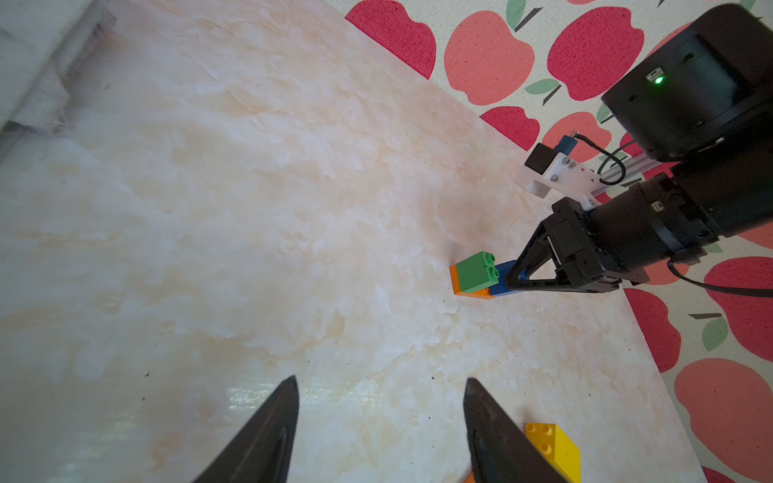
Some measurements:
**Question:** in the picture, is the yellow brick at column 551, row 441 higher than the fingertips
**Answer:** No

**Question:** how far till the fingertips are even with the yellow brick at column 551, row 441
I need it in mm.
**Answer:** Approximately 84 mm

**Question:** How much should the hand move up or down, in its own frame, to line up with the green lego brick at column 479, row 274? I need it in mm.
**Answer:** Down: 74 mm

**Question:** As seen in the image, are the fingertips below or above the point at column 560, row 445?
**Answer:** Above

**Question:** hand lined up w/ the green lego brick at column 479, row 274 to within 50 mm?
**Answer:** No

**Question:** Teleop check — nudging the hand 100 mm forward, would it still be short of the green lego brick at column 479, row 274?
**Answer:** Yes

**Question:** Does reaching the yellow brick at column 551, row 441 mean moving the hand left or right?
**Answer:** Right

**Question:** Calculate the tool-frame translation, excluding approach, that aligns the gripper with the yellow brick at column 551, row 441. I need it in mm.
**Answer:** Right: 163 mm, then down: 191 mm

